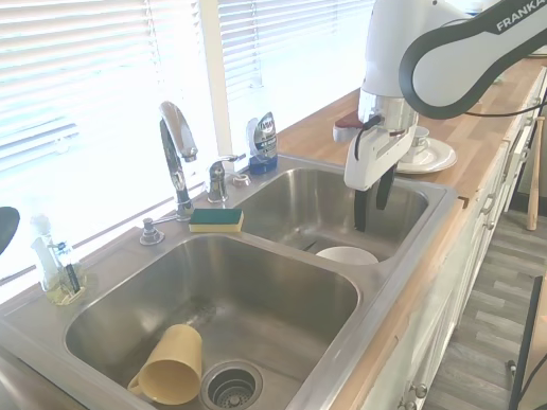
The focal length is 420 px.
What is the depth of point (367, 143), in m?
0.58
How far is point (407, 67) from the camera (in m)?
0.48
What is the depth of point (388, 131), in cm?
61.7
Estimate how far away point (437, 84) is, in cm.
46.3
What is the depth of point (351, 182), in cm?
61.0
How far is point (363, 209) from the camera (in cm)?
67.6
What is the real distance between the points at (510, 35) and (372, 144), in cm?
20.5
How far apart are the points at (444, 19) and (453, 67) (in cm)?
12.4
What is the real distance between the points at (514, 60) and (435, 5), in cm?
14.9
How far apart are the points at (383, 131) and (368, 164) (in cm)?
5.9
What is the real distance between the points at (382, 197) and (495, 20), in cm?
36.5
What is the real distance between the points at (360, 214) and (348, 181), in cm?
9.1
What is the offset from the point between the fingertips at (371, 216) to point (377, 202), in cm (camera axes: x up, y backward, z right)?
2.7, -2.7, 1.7
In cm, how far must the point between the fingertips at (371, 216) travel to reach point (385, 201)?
4.3
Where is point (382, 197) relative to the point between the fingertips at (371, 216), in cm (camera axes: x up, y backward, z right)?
3.6, -1.7, 2.2
